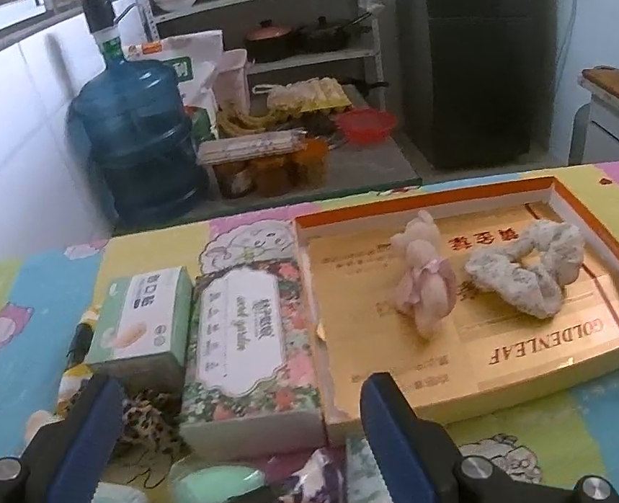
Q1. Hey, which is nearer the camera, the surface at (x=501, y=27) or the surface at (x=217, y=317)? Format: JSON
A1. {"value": "surface at (x=217, y=317)"}

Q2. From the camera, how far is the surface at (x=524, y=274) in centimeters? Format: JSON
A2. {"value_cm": 32.7}

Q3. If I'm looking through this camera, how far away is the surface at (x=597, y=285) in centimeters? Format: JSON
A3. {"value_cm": 33.7}

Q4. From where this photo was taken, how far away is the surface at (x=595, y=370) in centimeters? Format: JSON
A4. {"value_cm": 26.5}

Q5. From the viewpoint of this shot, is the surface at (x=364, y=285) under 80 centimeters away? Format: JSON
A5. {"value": true}

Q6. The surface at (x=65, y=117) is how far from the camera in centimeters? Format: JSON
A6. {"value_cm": 88.8}

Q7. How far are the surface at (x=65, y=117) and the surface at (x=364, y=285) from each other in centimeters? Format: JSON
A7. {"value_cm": 86.4}

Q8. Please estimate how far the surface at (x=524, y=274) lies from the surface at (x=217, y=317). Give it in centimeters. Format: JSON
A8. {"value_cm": 24.1}

